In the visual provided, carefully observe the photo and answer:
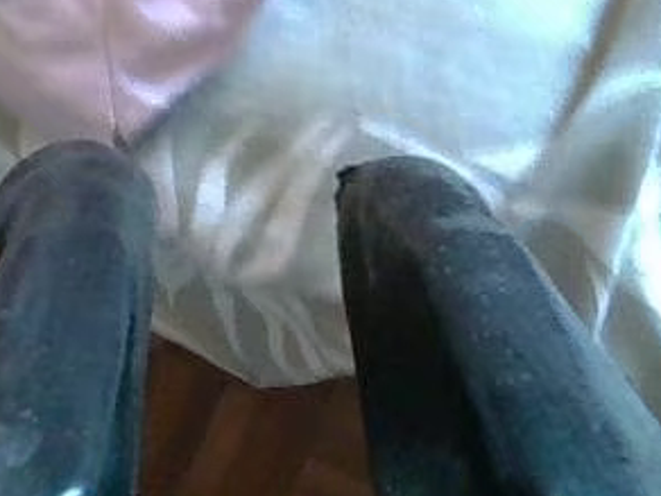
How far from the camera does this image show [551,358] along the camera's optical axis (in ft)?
0.216

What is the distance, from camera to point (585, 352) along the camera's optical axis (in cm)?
6.8

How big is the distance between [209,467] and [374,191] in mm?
622

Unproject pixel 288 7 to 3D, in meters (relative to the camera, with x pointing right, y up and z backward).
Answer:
(-0.012, 0.067, -0.248)

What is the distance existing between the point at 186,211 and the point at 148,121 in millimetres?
43

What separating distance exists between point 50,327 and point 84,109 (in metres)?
0.176

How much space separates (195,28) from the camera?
22.2 cm

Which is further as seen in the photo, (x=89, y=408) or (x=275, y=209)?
(x=275, y=209)

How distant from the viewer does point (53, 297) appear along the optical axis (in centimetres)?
6.3

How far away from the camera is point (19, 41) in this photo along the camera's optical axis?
207 mm

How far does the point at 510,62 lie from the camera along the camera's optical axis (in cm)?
25.7

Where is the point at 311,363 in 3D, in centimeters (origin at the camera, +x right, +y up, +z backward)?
(-0.9, -4.4, -35.3)

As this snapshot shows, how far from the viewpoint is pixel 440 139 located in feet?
0.849

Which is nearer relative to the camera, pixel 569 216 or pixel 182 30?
pixel 182 30

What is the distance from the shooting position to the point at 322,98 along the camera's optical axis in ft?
0.835

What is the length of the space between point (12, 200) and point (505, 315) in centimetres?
4.4

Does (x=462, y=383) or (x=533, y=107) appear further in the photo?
(x=533, y=107)
